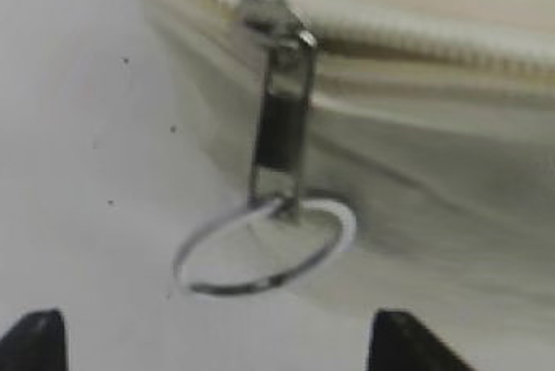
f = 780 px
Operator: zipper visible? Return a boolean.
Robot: True
